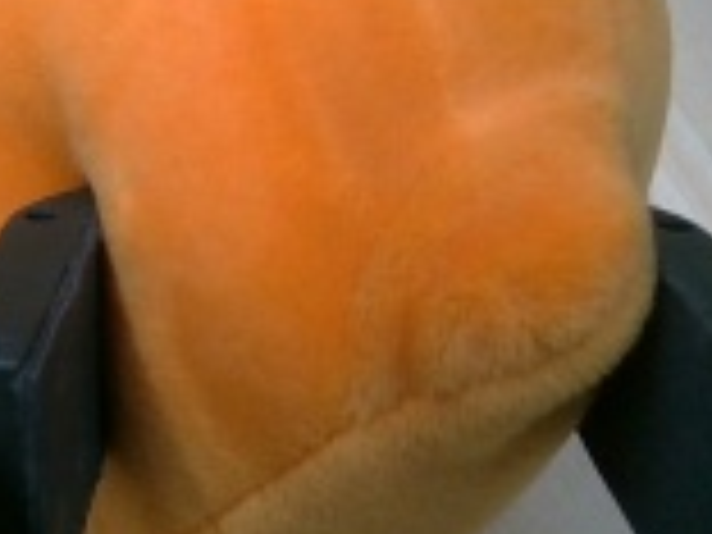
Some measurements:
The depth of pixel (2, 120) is 86 millimeters.
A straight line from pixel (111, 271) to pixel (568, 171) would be 38 millimeters long.
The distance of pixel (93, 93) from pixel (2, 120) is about 11 millimeters.
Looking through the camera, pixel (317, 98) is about 78 millimeters away.
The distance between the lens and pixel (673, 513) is 83 millimeters.
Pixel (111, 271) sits 83 millimeters from the camera.
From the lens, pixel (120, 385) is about 86 millimeters away.
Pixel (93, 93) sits 81 millimeters from the camera.
